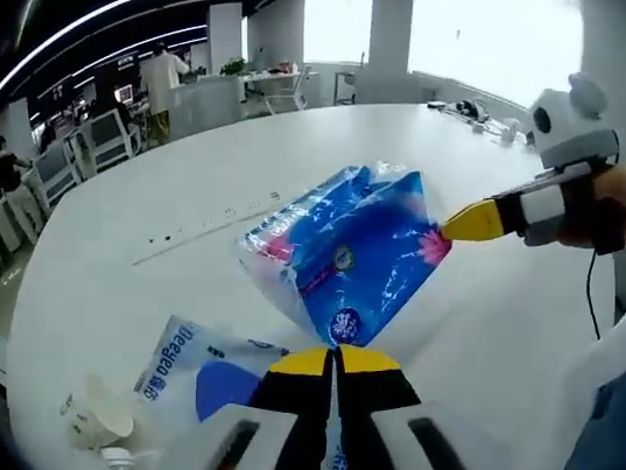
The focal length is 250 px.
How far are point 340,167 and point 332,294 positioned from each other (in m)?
0.412

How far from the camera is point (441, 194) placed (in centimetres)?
42.4

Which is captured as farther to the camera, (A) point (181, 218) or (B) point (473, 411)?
(A) point (181, 218)

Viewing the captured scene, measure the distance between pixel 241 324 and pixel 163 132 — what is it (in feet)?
8.710

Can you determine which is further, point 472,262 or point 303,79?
point 303,79

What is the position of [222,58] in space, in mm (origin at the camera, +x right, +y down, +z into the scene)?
(-2067, -3788, 4061)

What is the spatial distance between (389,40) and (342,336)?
10.039 feet

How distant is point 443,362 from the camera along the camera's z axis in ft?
0.637

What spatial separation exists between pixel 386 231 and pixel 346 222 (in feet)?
0.105

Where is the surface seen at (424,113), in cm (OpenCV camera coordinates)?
(52.0, -58.3, 98.0)

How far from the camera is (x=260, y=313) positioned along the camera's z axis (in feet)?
0.822

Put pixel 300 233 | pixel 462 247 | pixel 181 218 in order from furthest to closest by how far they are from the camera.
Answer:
pixel 181 218 > pixel 462 247 > pixel 300 233

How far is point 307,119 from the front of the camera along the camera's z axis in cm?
80.7

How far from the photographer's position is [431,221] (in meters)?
0.171

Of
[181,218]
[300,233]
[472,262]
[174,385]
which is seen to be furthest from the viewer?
[181,218]

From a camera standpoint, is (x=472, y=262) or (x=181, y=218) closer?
(x=472, y=262)

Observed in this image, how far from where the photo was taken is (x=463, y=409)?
15.2 cm

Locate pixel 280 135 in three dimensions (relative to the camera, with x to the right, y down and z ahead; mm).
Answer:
(-99, -287, 671)

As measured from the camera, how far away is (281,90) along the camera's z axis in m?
2.660

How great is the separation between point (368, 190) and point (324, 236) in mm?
63

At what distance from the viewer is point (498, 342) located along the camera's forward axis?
7.76 inches

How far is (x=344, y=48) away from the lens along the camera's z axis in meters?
2.711

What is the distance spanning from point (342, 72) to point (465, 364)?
3.107m
